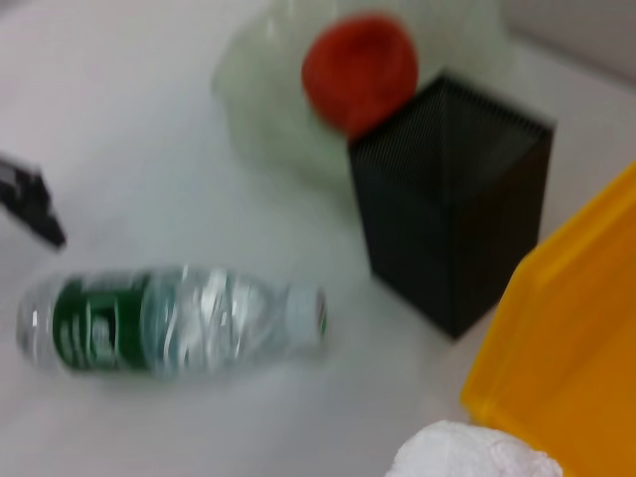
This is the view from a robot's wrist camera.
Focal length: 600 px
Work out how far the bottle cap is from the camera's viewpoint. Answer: 0.329 meters
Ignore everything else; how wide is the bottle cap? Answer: 0.024 meters
